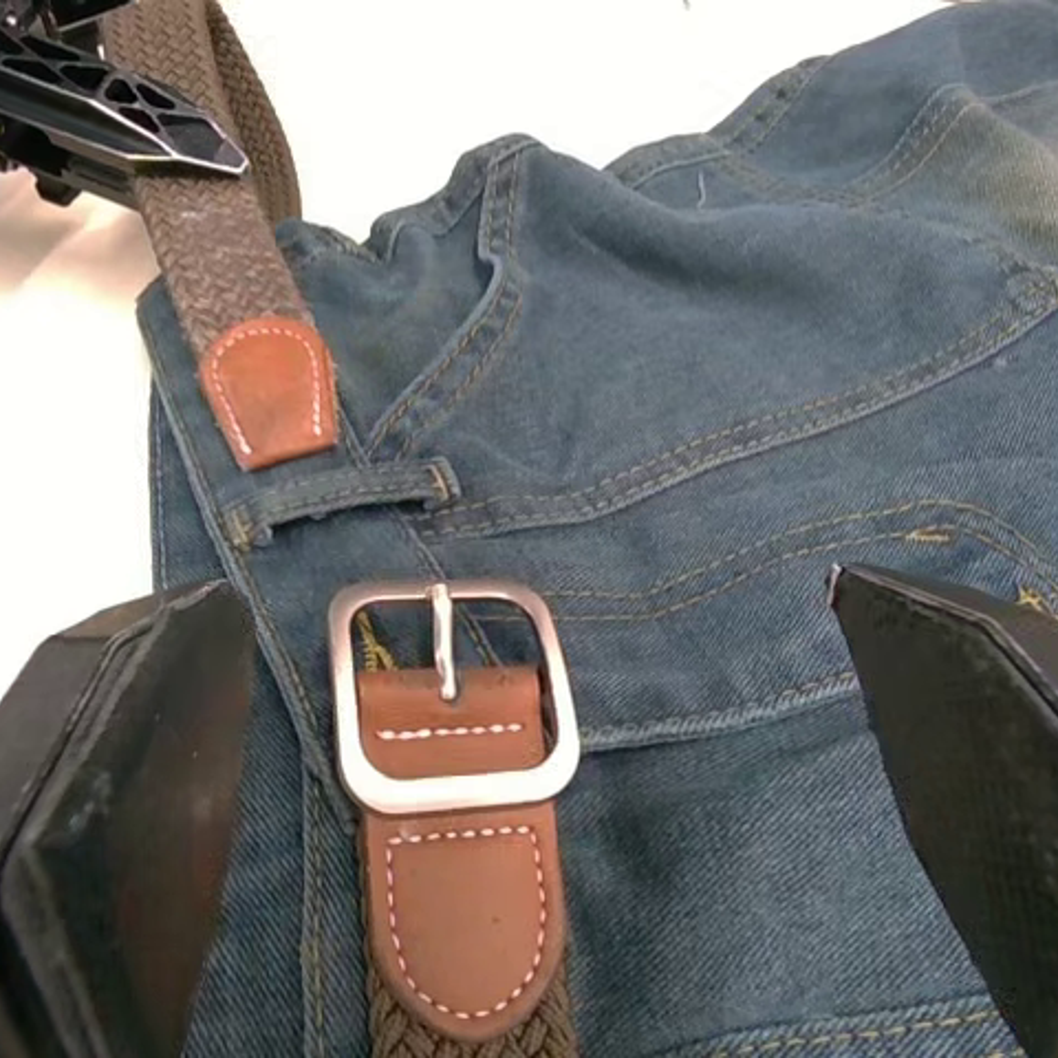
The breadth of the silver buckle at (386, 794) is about 1.5 inches.
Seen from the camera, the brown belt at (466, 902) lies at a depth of 4.8 inches.
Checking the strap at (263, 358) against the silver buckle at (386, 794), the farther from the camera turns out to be the strap.
